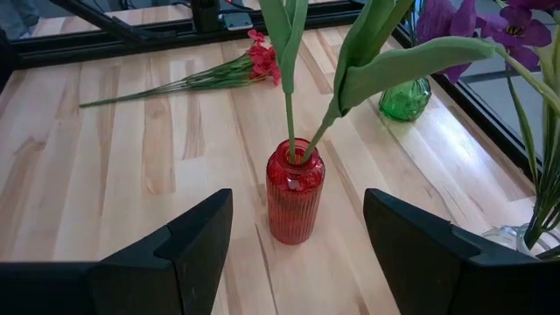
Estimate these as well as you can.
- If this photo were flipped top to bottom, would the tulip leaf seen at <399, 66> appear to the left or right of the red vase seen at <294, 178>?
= right
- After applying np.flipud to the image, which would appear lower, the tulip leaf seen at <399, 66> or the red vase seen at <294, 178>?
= the tulip leaf
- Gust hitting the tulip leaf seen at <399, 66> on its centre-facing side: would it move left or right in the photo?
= right
